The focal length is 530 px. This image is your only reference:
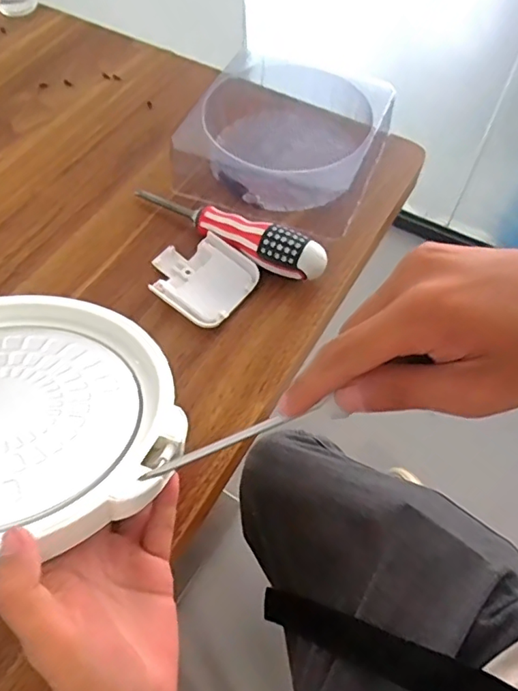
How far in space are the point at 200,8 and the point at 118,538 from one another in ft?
3.85

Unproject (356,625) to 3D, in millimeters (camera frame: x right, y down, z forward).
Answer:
(84, 242, 461)

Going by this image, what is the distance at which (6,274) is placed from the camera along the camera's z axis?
0.44 m

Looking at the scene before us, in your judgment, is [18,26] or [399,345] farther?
[18,26]

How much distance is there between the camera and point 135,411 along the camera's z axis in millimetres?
326

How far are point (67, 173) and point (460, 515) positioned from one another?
49.8cm

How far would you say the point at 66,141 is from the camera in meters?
0.52

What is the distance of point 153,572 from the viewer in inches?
11.78

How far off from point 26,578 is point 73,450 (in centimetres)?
8.3

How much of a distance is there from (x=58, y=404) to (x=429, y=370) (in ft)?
0.73

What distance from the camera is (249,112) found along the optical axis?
563mm

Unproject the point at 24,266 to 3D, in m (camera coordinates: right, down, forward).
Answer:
(-0.194, -0.065, 0.441)

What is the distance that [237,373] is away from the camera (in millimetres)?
390

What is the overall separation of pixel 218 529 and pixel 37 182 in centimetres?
77.4

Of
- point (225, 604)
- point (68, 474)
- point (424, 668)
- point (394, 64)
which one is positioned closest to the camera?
point (68, 474)

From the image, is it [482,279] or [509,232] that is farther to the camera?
[509,232]

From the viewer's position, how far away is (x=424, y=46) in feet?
3.98

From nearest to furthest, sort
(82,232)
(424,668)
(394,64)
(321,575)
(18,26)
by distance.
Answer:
(424,668) → (82,232) → (321,575) → (18,26) → (394,64)

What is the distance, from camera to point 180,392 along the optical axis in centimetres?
38.2

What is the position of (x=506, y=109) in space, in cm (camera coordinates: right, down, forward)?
(54.4, -51.8, 117.3)

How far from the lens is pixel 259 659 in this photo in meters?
0.89

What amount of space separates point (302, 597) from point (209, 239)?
37.1 centimetres
